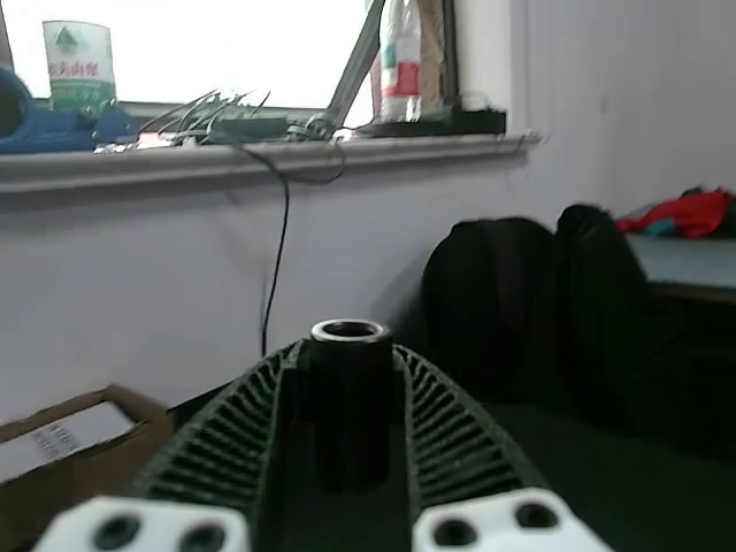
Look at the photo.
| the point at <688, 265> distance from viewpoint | 126 centimeters |
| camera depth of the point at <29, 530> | 37 centimeters |
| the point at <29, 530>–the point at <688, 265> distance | 137 centimeters |
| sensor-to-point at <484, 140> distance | 98 centimeters |
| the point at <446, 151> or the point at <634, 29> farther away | The point at <634, 29> |
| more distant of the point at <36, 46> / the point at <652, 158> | The point at <652, 158> |
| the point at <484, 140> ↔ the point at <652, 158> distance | 129 centimeters |
